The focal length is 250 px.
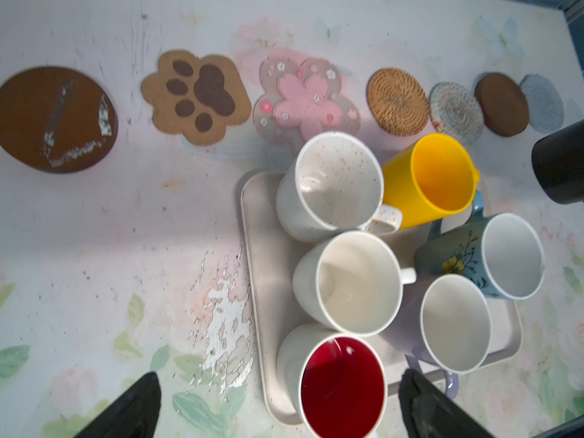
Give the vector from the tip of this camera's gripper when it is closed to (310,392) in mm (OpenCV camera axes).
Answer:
(24, 125, 172)

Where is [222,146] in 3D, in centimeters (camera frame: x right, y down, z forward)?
(-8.6, -8.2, 30.1)

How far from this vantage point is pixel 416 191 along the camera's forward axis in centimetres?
24.5

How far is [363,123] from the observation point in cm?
37.2

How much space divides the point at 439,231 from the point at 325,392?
0.774ft

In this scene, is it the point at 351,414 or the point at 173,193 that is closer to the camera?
the point at 351,414

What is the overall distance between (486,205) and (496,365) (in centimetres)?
22.3

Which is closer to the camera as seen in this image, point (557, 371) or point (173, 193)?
point (173, 193)

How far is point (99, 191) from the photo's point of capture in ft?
0.831

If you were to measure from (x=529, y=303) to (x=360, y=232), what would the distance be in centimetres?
38.0

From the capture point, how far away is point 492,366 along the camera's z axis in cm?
35.2

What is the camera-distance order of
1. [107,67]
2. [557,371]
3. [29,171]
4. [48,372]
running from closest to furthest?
1. [48,372]
2. [29,171]
3. [107,67]
4. [557,371]

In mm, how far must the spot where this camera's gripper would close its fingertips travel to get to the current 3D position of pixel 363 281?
184

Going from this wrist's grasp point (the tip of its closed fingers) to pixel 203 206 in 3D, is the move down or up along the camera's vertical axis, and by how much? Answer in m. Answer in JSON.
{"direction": "up", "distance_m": 0.068}

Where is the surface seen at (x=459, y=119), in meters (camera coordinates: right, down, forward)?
(0.272, -0.151, 0.422)

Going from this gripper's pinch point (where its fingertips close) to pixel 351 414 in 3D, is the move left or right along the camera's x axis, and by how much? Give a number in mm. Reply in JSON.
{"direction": "right", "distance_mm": 60}

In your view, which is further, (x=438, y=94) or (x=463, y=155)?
(x=438, y=94)

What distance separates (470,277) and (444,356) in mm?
81

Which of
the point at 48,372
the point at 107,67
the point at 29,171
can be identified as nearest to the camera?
the point at 48,372

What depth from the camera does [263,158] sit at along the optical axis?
31.4 centimetres

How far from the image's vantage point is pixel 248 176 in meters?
0.304

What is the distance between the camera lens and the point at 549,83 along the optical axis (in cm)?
51.4

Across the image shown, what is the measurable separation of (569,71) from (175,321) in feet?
2.762

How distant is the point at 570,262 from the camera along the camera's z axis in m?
0.441

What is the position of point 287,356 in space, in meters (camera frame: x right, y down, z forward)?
(-0.005, 0.128, 0.238)

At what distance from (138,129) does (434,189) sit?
0.353m

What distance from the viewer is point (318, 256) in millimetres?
208
